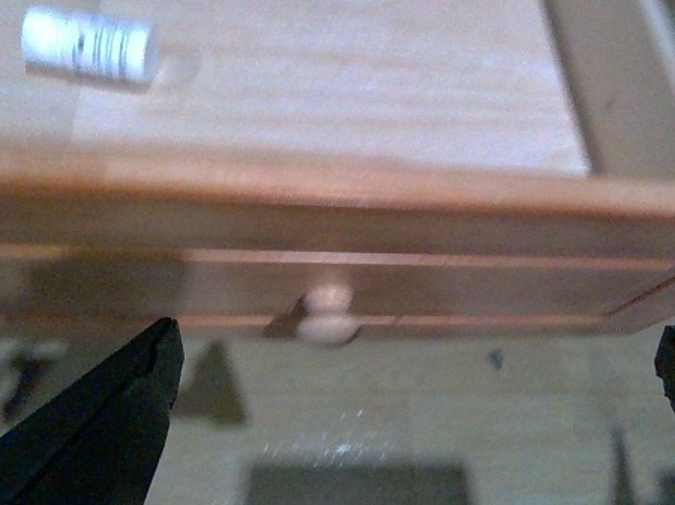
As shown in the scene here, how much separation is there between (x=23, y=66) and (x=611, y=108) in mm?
320

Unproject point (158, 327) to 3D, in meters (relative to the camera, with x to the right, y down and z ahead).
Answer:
(-0.028, 0.012, 0.097)

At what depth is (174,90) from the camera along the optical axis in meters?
0.320

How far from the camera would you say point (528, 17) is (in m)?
0.384

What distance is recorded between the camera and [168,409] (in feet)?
0.323

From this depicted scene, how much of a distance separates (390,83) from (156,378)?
0.285m

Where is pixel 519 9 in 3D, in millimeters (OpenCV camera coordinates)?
(122, -162, 385)

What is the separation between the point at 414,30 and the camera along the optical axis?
0.362 metres

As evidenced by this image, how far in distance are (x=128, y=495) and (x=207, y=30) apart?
0.302 meters

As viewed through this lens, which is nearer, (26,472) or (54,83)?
(26,472)

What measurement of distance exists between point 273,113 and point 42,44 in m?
0.120

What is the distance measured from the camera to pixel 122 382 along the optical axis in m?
0.084

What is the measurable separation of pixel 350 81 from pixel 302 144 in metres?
0.053

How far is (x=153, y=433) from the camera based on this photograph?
0.305 feet

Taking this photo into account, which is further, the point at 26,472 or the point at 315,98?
the point at 315,98

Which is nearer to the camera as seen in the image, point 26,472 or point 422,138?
point 26,472

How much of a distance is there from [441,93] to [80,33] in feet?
0.649

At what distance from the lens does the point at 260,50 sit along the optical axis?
33.9cm

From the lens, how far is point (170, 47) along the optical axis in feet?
1.082

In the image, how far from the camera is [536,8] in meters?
0.388

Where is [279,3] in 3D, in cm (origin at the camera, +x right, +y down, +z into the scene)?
(-3.5, -15.0, 35.4)
